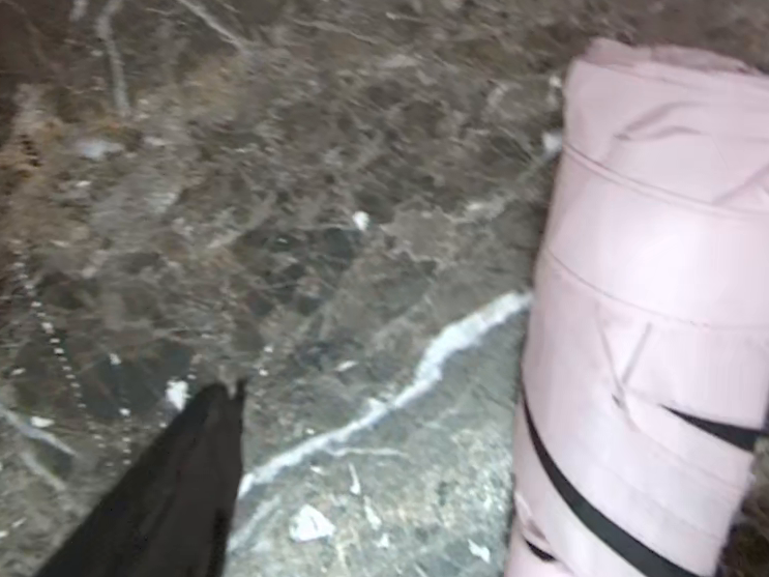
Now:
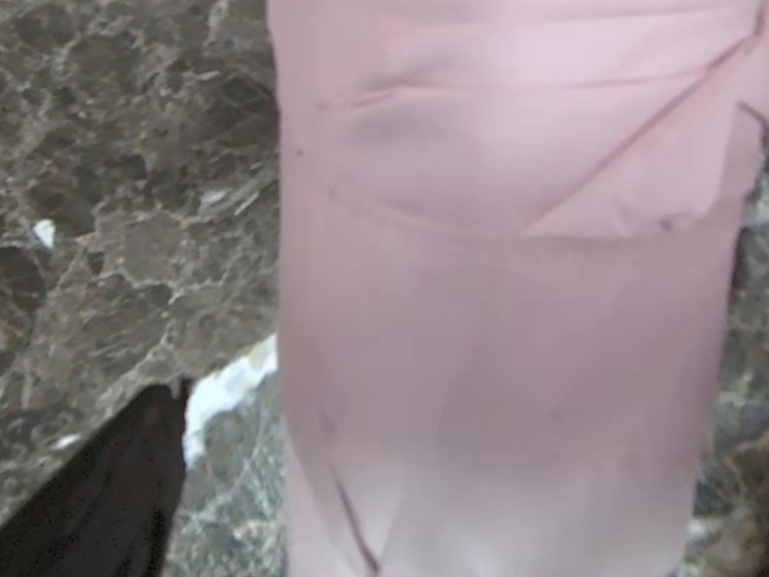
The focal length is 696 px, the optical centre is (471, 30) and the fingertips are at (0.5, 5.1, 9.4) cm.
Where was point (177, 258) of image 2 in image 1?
[445, 243]
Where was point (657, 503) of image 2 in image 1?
[759, 372]
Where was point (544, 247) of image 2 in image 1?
[725, 214]
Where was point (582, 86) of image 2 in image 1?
[749, 143]
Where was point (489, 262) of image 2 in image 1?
[701, 222]
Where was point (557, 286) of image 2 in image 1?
[731, 238]
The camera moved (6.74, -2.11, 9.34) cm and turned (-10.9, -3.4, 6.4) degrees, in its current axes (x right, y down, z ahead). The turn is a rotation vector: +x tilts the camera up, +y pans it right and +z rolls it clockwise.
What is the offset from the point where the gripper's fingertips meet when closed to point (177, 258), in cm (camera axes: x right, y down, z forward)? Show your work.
Same point in image 1: (445, 243)
Lens distortion: small
Corrected for the turn = (445, 243) rotated by (10.9, 3.4, -6.4) degrees = (502, 104)
Parallax in x = 502 − 177 = 325 px
Pixels from centre = 502 − 471 = 31 px
Depth = (focal length × move right − pixels from centre × move ahead) / parallax = (696 × 6.74 − 31 × 9.34) / 325 = (4691.04 − 289.54) / 325 = 4401.5 / 325 = 13.5 cm
Right of the camera ≈ -5.7 cm
Down from the camera ≈ 4.1 cm
From the fingertips = (right, down, depth) − fingertips = (-5.7, 4.1, 13.5) − (0.5, 5.1, 9.4) = (-6.2, -1.0, 4.1) cm
Between the fingers? no
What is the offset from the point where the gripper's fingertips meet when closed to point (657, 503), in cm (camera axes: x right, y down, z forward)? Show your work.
Same point in image 1: (759, 372)
Lens distortion: small
Corrected for the turn = (759, 372) rotated by (10.9, 3.4, -6.4) degrees = (815, 193)
Parallax in y = 193 − 503 = -310 px
Pixels from centre = 193 − 30 = 163 px
Depth = (focal length × move down − pixels from centre × move ahead) / parallax = (696 × (-2.11) − 163 × 9.34) / (-310) = (-1468.56 − 1522.42) / (-310) = -2990.98 / (-310) = 9.6 cm
Right of the camera ≈ 2.6 cm
Down from the camera ≈ 6.1 cm
From the fingertips = (right, down, depth) − fingertips = (2.6, 6.1, 9.6) − (0.5, 5.1, 9.4) = (2.1, 1.0, 0.2) cm
Between the fingers? maybe
